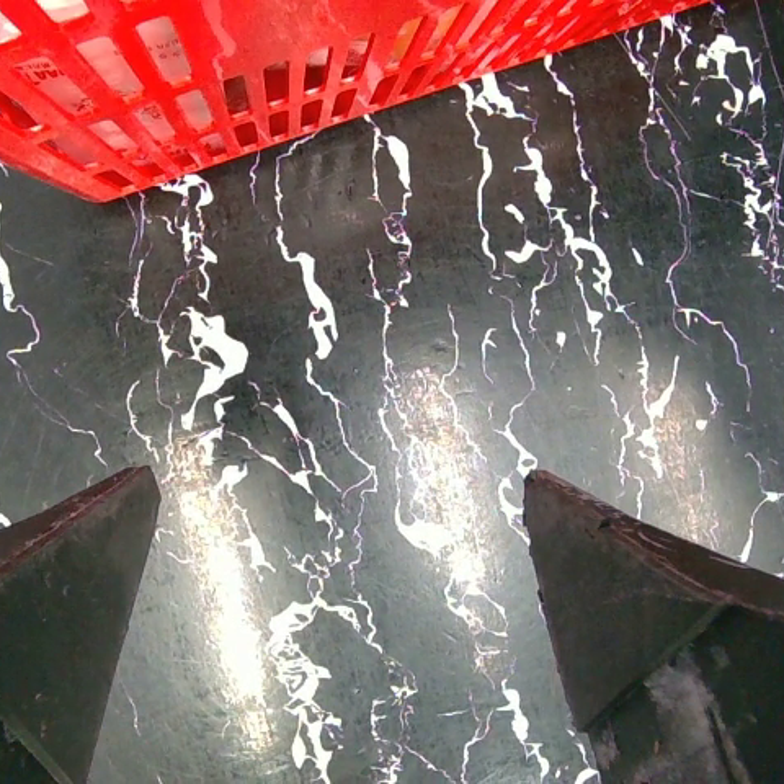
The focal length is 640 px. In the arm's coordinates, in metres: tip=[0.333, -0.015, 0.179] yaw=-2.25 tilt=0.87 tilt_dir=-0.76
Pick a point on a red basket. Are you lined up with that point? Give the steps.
Red basket: pixel (106, 98)
Where the gripper would land if it went straight down: (306, 436)
Gap right in the image ≈ -0.064 m
Gap up in the image ≈ 0.104 m
Image right, in the arm's axes = (cos(yaw), sin(yaw)) = (cos(-2.25), sin(-2.25)) = (-0.628, -0.778)
Image up, in the arm's axes = (-sin(yaw), cos(yaw)) = (0.778, -0.628)
Move = gap right * image right + gap up * image up = -0.064 * (-0.628, -0.778) + 0.104 * (0.778, -0.628) = (0.121, -0.016) m
Goal = tip + move = (0.333, -0.015) + (0.121, -0.016) = (0.454, -0.031) m
Length of the move = sqrt(0.121^2 + (-0.016)^2) = 0.122 m
Lined up (within 0.02 m)? 0.122 >= 0.02, so no
